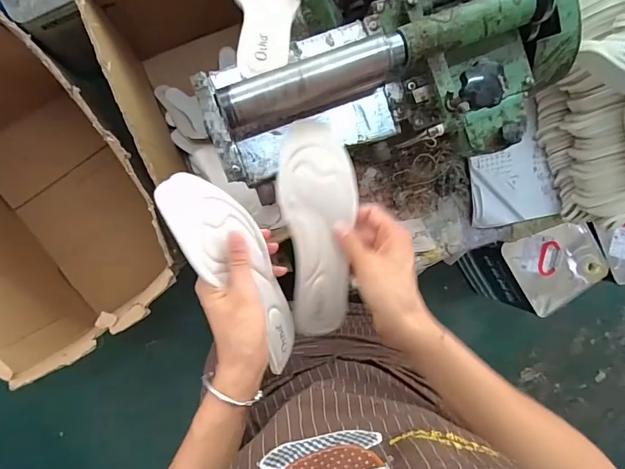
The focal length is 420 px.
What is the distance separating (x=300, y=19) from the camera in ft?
2.144

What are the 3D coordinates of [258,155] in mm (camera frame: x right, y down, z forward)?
(-55, -80, 428)

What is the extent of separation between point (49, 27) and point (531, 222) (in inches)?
42.26

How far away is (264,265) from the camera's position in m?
0.402

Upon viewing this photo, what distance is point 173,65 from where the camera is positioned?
133.6 cm

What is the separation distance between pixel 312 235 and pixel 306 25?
1.336 ft

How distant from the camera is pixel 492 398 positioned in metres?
0.332

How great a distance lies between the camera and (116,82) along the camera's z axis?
80.4cm

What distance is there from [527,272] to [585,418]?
76.5cm

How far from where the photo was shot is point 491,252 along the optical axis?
3.683 feet

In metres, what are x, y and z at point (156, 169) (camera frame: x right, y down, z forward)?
(-0.306, -0.126, 0.825)

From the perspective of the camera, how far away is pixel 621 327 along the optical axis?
59.77 inches

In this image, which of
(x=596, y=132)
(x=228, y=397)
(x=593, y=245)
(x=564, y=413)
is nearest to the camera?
(x=228, y=397)

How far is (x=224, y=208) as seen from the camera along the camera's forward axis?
1.182 ft

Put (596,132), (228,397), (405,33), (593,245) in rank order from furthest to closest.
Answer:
(593,245), (596,132), (405,33), (228,397)

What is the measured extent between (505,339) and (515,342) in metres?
0.042

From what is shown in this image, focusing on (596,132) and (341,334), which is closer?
(341,334)

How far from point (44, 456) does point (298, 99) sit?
1.484 metres

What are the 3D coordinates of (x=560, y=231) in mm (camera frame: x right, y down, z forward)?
(648, -6, 1093)

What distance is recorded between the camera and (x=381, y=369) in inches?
16.78

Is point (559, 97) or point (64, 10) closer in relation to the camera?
point (559, 97)

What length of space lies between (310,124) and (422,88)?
0.119 meters

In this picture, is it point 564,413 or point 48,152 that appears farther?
point 564,413
